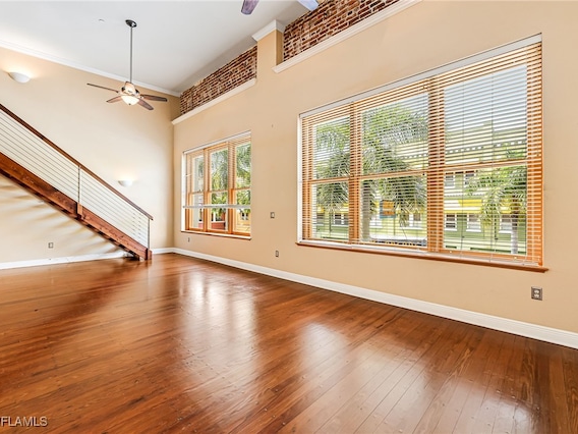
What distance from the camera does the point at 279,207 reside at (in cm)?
484

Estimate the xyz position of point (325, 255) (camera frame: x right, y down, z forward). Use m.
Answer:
(0.55, 0.57, 4.14)

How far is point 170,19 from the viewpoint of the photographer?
4716 millimetres

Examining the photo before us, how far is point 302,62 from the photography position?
442 cm

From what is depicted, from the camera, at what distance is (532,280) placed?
244cm

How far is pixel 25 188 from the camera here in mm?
5457

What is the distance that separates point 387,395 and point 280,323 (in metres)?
1.34

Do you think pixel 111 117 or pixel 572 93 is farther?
pixel 111 117

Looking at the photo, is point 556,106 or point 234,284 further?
point 234,284

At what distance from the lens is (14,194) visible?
5.73 metres

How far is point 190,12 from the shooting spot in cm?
452

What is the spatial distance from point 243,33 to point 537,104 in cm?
461

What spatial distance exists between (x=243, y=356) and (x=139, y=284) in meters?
2.93

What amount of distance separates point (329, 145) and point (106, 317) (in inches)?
138

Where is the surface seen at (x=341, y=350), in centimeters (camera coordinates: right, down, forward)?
(43, 109, 227)

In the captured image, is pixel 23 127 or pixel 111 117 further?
pixel 111 117

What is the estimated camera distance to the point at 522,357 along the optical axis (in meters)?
2.12

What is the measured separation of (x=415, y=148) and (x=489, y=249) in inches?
53.1

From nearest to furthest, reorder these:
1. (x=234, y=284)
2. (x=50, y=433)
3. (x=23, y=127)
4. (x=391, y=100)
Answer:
(x=50, y=433) → (x=391, y=100) → (x=234, y=284) → (x=23, y=127)

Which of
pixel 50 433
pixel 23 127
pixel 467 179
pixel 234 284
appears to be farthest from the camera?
pixel 23 127

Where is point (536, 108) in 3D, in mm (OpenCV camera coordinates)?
(2265, -988, 2452)

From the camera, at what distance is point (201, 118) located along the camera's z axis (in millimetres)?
6811

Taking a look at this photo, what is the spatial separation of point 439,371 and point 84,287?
466 centimetres
